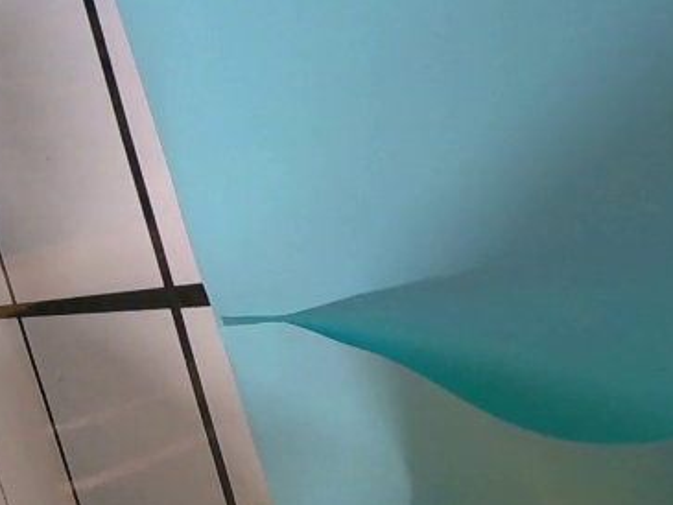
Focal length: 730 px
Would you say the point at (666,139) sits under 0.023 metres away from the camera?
no
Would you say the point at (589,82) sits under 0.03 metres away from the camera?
no
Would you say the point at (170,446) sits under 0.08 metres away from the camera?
no
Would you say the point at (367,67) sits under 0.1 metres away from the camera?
yes
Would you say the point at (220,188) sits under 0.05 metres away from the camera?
no
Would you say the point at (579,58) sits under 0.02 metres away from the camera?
no
